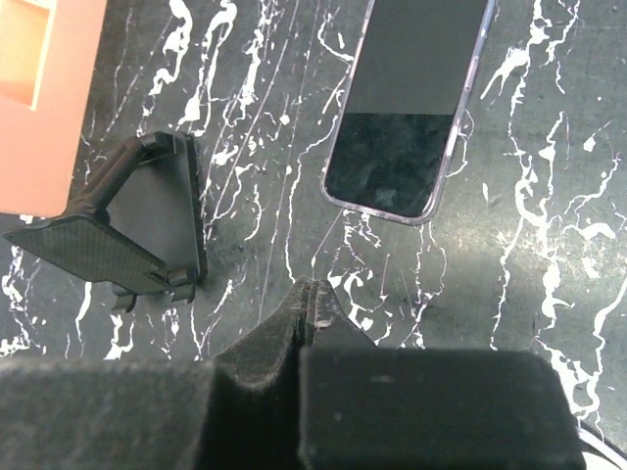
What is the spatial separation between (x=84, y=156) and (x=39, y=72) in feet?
0.227

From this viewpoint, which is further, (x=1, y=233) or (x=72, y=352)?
(x=1, y=233)

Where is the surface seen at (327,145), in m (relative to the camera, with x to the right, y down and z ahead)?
(0.010, -0.060, 0.286)

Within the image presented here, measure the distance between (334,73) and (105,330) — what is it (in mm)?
267

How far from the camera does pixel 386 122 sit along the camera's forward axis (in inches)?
10.47

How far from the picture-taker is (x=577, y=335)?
22.2cm

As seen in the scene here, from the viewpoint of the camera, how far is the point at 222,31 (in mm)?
325

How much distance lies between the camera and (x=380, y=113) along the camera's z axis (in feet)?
0.879

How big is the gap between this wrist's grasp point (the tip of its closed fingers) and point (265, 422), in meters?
0.099

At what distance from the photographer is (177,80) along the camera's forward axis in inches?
13.31

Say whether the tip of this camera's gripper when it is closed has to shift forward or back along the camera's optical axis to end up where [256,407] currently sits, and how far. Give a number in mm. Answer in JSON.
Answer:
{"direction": "back", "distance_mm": 103}

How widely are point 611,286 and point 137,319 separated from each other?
321mm

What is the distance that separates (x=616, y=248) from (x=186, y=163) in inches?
11.08

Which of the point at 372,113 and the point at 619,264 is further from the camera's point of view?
the point at 372,113

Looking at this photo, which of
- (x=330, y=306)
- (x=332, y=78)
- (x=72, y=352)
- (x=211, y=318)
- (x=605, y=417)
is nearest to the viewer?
(x=330, y=306)

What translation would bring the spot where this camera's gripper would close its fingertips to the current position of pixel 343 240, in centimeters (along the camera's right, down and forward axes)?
(2.1, -1.6, 12.8)

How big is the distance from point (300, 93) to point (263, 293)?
0.141m

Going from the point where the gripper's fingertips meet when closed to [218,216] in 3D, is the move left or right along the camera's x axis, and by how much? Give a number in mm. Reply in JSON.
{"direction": "left", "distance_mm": 68}

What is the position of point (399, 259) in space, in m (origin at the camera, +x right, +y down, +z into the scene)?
(0.053, 0.015, 0.262)

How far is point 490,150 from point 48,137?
0.335 metres

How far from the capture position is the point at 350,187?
0.274 metres

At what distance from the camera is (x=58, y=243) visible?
25.4 centimetres

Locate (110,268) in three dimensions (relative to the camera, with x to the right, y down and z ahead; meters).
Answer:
(-0.131, 0.022, 0.280)

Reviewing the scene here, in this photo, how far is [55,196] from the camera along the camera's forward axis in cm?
36.4

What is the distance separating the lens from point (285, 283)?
11.42 inches

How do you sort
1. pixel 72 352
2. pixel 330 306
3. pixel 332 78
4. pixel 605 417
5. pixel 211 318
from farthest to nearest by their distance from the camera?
1. pixel 72 352
2. pixel 211 318
3. pixel 332 78
4. pixel 605 417
5. pixel 330 306

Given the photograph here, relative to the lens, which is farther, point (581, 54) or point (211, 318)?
point (211, 318)
